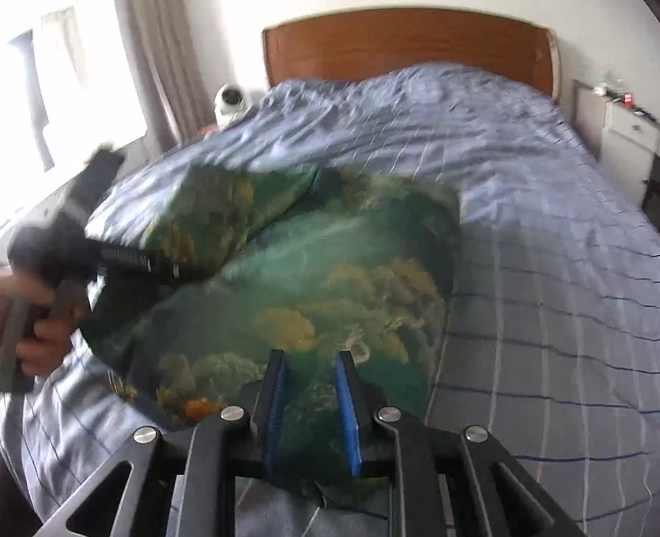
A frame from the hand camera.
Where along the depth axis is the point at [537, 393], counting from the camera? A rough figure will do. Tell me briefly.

Approximately 16 centimeters.

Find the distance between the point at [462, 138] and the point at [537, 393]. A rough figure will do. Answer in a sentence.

The distance is about 72 centimeters.

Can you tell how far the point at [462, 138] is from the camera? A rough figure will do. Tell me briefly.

About 68 centimeters from the camera.

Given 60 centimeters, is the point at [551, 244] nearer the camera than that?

Yes

